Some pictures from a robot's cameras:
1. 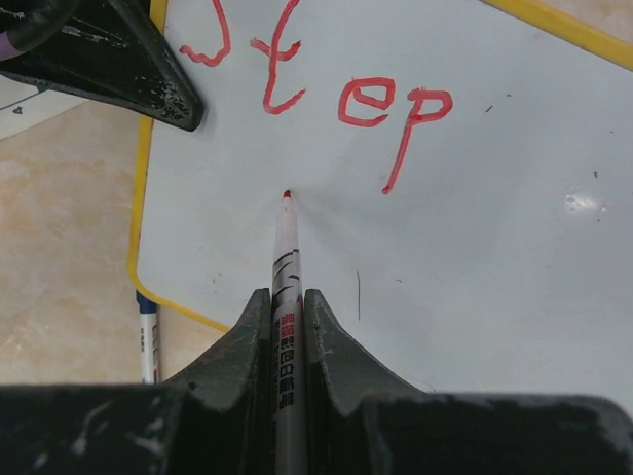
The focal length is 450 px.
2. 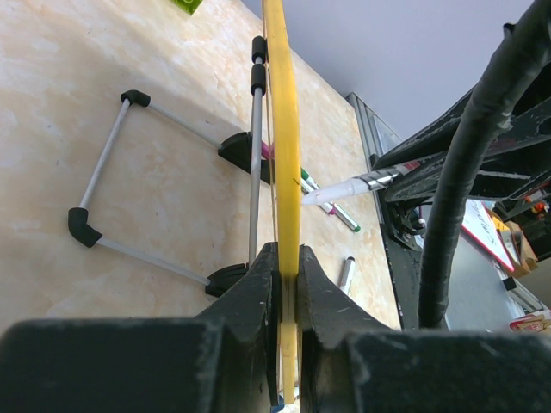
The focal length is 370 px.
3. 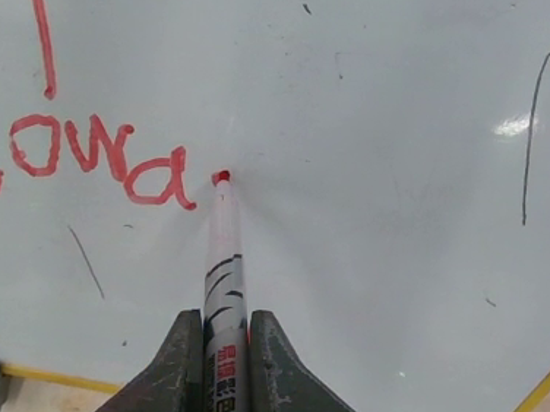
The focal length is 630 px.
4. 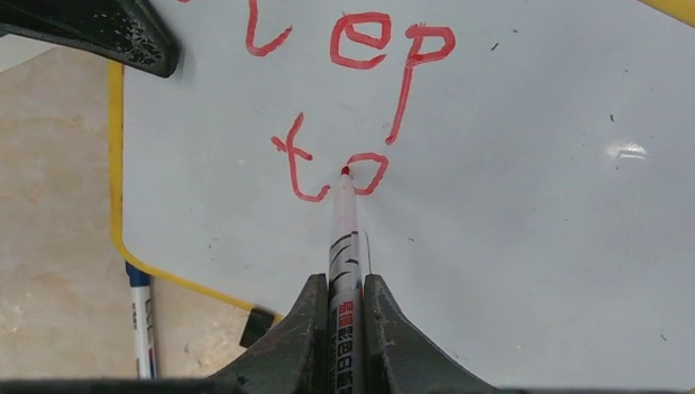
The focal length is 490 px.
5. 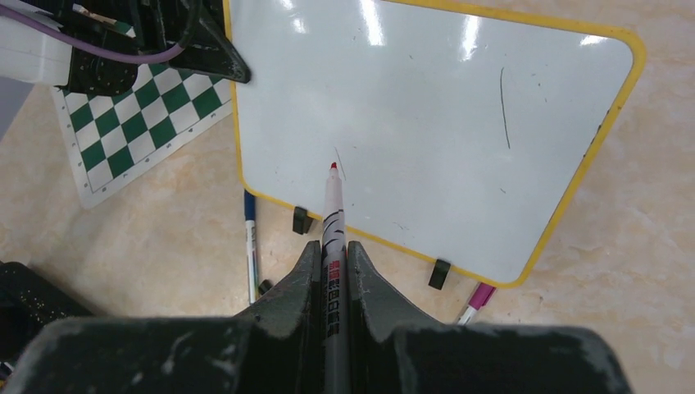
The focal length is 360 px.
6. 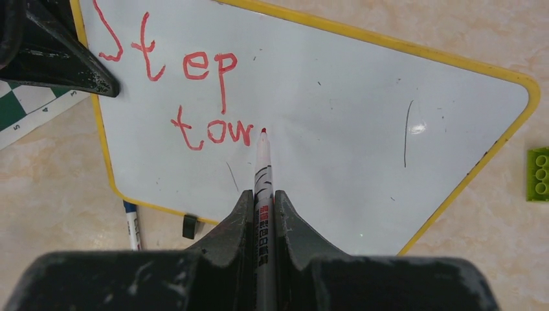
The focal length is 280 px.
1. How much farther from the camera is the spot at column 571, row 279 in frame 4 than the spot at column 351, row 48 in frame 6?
29 millimetres
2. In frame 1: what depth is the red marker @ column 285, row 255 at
156 millimetres
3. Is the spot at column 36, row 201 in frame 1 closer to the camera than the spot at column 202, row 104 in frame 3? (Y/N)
N
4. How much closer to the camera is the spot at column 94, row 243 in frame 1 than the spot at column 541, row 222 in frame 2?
2075 millimetres
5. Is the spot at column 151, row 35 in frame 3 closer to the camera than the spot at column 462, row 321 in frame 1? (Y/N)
Y
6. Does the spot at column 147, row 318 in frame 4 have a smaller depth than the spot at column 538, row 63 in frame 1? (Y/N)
N
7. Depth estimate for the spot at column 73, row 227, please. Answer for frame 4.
285 millimetres
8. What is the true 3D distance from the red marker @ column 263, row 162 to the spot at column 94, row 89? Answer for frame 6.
141 millimetres
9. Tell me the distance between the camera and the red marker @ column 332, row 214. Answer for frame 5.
154 millimetres
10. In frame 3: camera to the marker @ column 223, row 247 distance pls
158 millimetres
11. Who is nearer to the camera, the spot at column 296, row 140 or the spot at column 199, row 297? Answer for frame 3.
the spot at column 296, row 140
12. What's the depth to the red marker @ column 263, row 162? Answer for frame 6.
160 millimetres
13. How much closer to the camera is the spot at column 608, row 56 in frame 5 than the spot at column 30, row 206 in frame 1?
86 millimetres
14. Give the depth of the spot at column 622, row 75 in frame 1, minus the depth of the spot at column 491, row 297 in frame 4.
-79 millimetres
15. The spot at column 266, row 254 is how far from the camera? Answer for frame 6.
95 millimetres
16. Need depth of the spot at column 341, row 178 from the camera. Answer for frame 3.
187 millimetres
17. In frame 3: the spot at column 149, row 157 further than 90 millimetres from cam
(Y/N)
Y
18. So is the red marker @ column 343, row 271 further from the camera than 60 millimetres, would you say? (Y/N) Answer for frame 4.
Y
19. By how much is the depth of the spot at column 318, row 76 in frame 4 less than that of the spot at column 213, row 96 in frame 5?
309 millimetres
